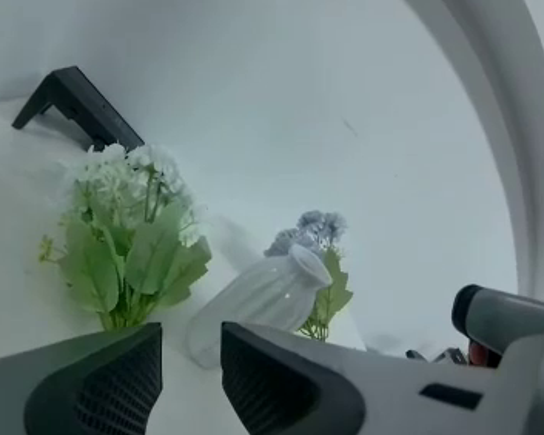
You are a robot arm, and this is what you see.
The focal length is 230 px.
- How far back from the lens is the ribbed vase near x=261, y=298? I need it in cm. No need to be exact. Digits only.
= 16
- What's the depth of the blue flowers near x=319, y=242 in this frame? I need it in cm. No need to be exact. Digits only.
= 33
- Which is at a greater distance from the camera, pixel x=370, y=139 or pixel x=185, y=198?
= pixel x=370, y=139
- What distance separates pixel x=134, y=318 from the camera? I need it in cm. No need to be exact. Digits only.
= 13
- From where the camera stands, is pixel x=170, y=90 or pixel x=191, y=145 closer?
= pixel x=170, y=90
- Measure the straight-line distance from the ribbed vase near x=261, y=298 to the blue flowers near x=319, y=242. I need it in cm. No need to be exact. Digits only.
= 19
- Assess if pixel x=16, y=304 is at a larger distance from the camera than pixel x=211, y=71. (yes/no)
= no
